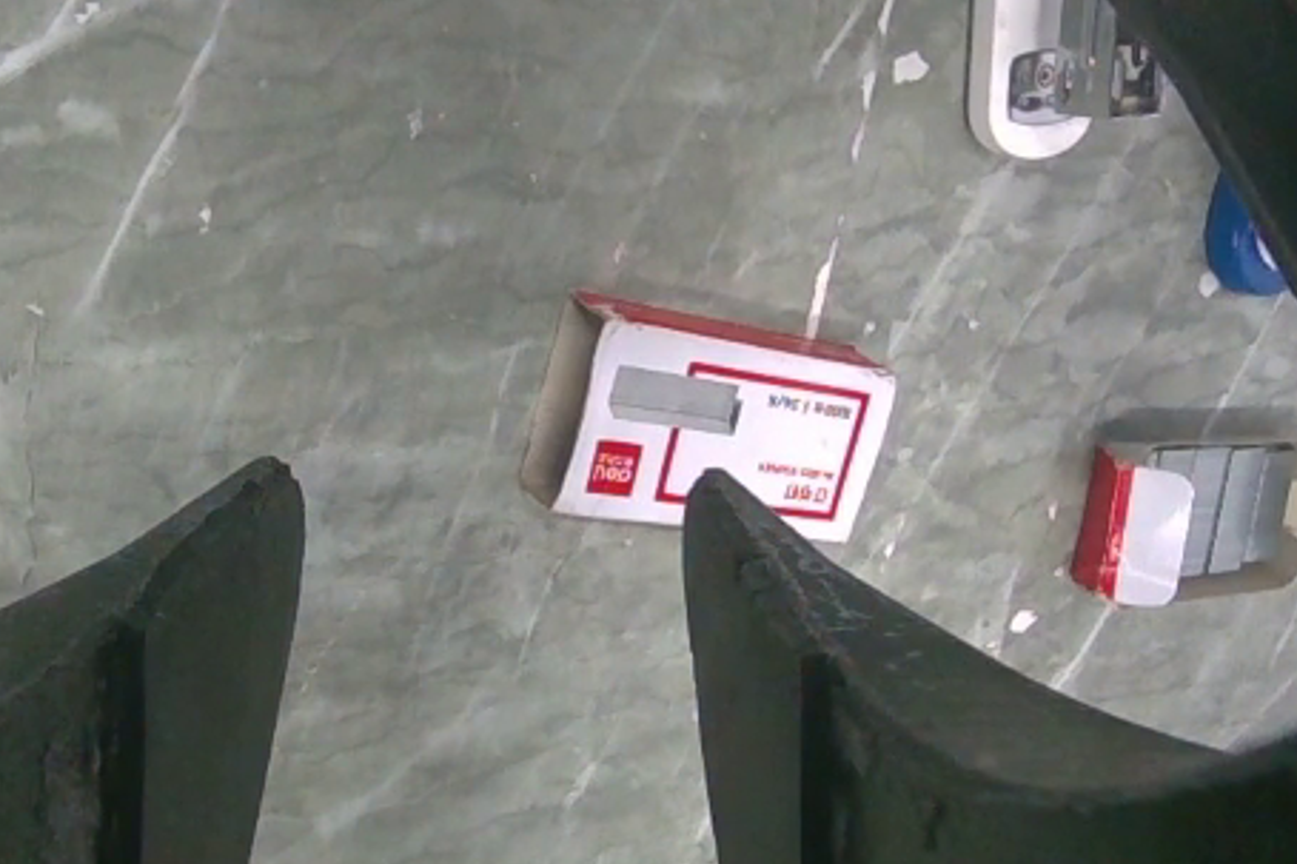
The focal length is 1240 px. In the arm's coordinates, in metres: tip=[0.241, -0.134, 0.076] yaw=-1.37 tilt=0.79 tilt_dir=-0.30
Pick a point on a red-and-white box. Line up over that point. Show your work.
Red-and-white box: at (679, 392)
Going straight down, the gripper lands at: (325, 362)
Error right in the image ~ 0.062 m
Error up in the image ~ -0.008 m
Image right, in the arm's axes = (cos(yaw), sin(yaw)) = (cos(-1.37), sin(-1.37)) = (0.199, -0.980)
Image up, in the arm's axes = (-sin(yaw), cos(yaw)) = (0.980, 0.199)
Move = error right * image right + error up * image up = 0.062 * (0.199, -0.980) + (-0.008) * (0.980, 0.199) = (0.004, -0.062) m
New position = tip + move = (0.241, -0.134) + (0.004, -0.062) = (0.245, -0.196) m
Distance to move = sqrt(0.004**2 + (-0.062)**2) = 0.062 m
Lined up already (within 0.02 m)? 0.062 >= 0.02, so no
